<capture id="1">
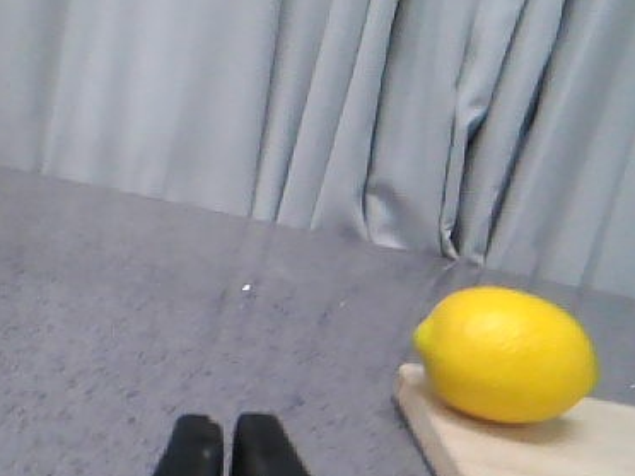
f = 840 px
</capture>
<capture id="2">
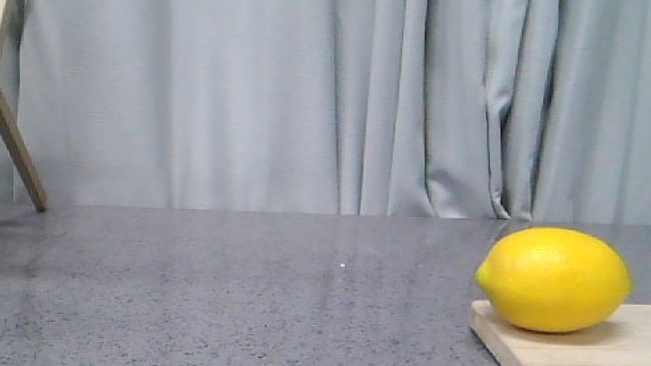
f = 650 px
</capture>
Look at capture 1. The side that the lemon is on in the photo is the right.
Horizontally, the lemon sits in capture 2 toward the right.
